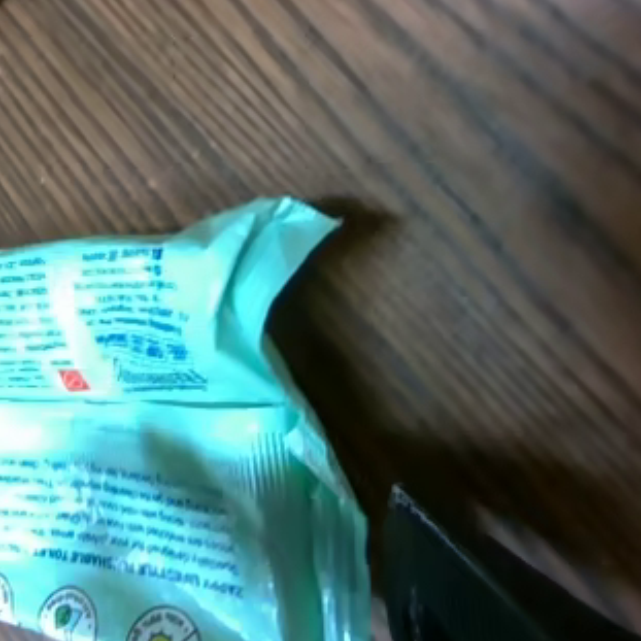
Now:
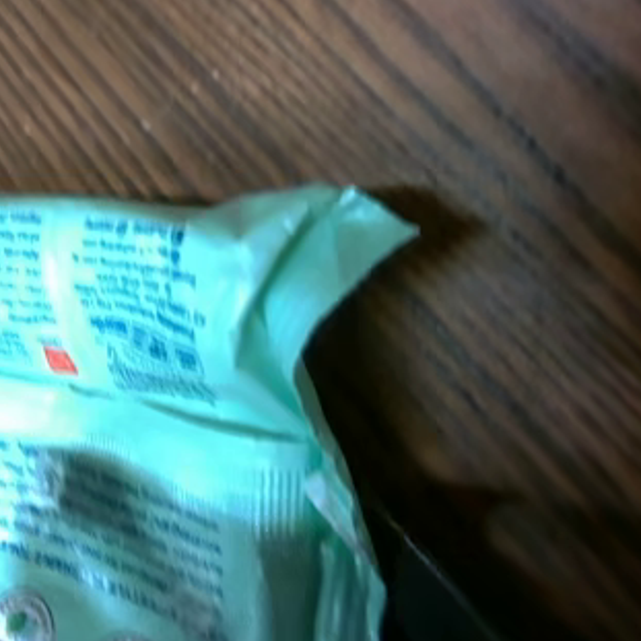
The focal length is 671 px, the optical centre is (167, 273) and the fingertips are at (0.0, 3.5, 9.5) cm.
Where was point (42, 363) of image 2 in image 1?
[58, 384]
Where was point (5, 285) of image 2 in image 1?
[20, 321]
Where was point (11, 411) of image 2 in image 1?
[34, 431]
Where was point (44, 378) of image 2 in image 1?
[61, 397]
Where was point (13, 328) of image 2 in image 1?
[30, 357]
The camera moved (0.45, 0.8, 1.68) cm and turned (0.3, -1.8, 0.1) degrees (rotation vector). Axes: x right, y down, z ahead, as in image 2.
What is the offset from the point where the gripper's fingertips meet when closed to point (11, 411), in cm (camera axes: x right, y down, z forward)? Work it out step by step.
Match in image 1: (34, 431)
Lens distortion: small
With the camera's turn undone = (34, 431) rotated by (-0.3, 1.8, -0.1) degrees = (56, 434)
Disparity in x = 56 − 11 = 45 px
Pixels from centre = 56 − 167 = -111 px
Depth = (focal length × move right − pixels from centre × move ahead) / disparity = (671 × 0.45 − (-111) × 1.68) / 45 = (301.95 − (-186.48)) / 45 = 488.43 / 45 = 10.9 cm
Right of the camera = (x − centre x) × depth / focal length = (11 − 167) × 10.9 / 671 = -2.5 cm
Down from the camera = (y − centre y) × depth / focal length = (411 − 273) × 10.9 / 671 = 2.2 cm
From the fingertips = (right, down, depth) − fingertips = (-2.5, 2.2, 10.9) − (0.0, 3.5, 9.5) = (-2.5, -1.3, 1.4) cm
Between the fingers? no
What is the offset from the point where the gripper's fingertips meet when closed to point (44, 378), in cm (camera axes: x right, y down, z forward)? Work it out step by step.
Match in image 1: (61, 397)
Lens distortion: small
With the camera's turn undone = (61, 397) rotated by (-0.3, 1.8, -0.1) degrees = (83, 400)
Disparity in x = 83 − 44 = 39 px
Pixels from centre = 83 − 167 = -84 px
Depth = (focal length × move right − pixels from centre × move ahead) / disparity = (671 × 0.45 − (-84) × 1.68) / 39 = (301.95 − (-141.12)) / 39 = 443.07 / 39 = 11.4 cm
Right of the camera = (x − centre x) × depth / focal length = (44 − 167) × 11.4 / 671 = -2.1 cm
Down from the camera = (y − centre y) × depth / focal length = (378 − 273) × 11.4 / 671 = 1.8 cm
From the fingertips = (right, down, depth) − fingertips = (-2.1, 1.8, 11.4) − (0.0, 3.5, 9.5) = (-2.1, -1.7, 1.9) cm
Between the fingers? no
